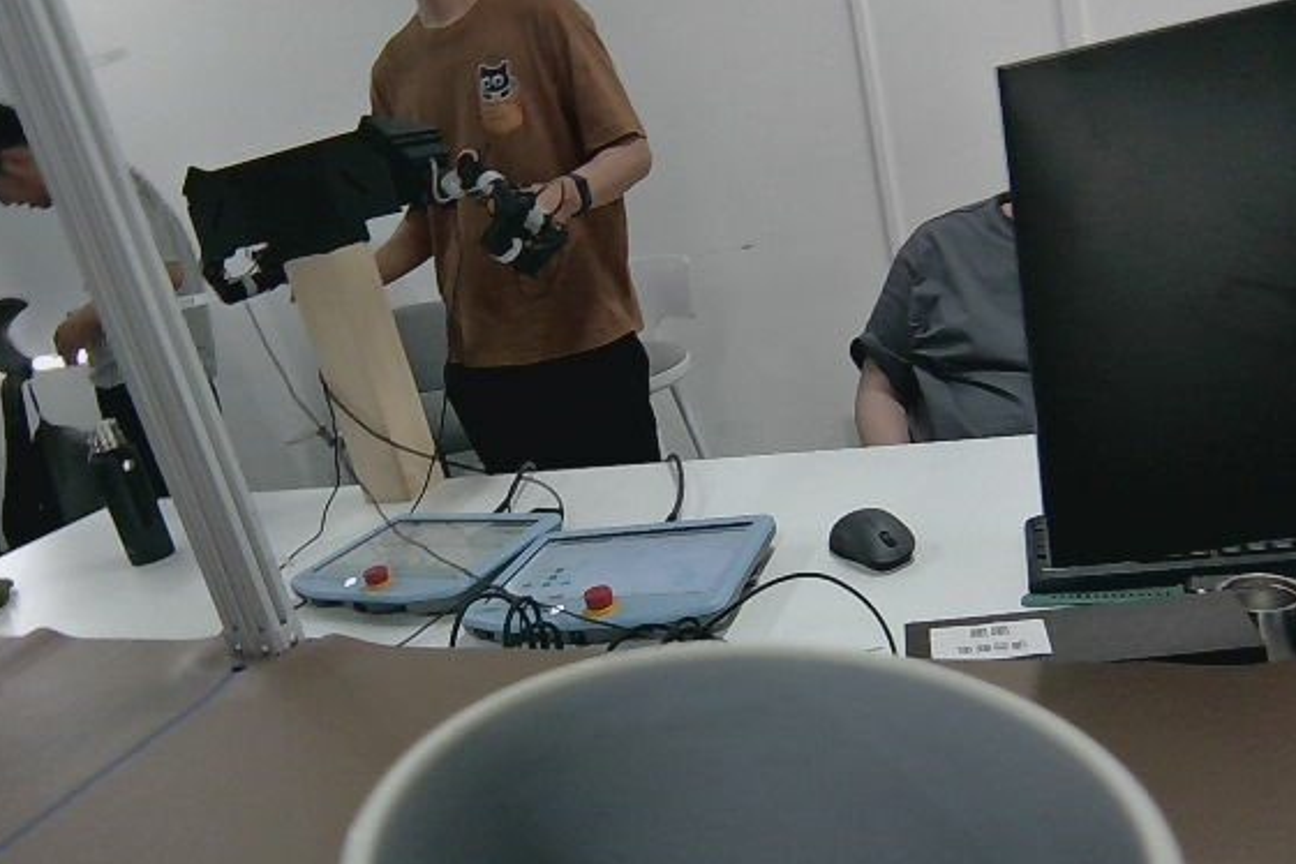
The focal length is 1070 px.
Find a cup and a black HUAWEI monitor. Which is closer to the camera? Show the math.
Cup: at (673, 835), depth ≈ 14.7 cm
Black HUAWEI monitor: at (1200, 162), depth ≈ 59.2 cm
Comparison: 14.7 < 59.2
Answer: cup
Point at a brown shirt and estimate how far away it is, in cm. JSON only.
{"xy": [518, 84], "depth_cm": 181.5}
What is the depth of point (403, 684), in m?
0.828
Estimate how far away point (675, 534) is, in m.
1.191
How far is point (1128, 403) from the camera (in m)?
0.645
